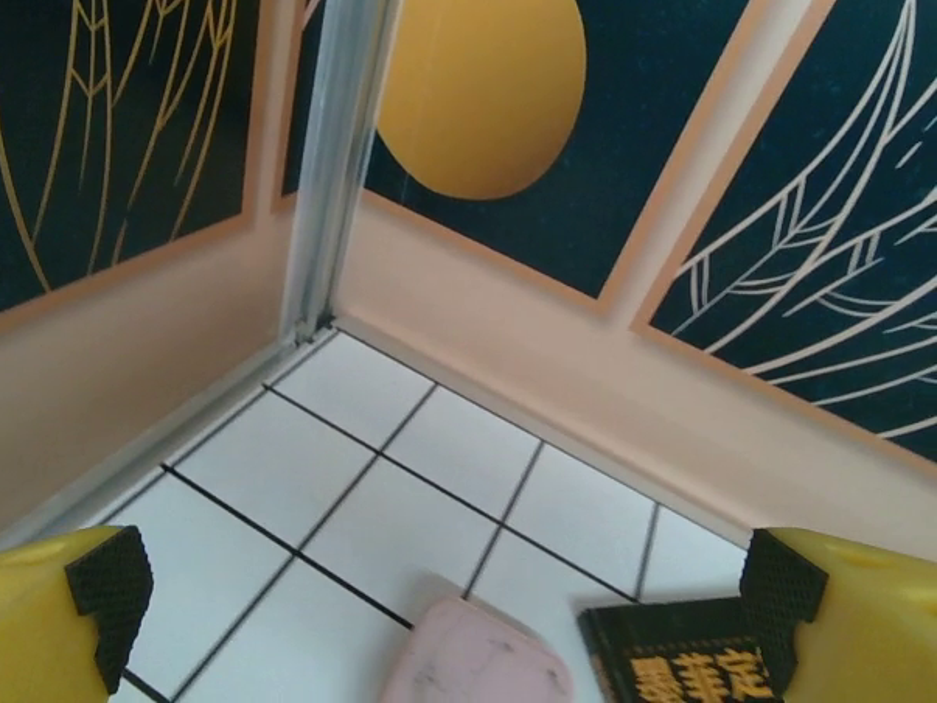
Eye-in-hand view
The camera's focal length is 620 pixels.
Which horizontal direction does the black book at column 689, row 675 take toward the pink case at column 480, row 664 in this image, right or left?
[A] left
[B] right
A
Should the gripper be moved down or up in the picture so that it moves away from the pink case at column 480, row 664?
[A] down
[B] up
B
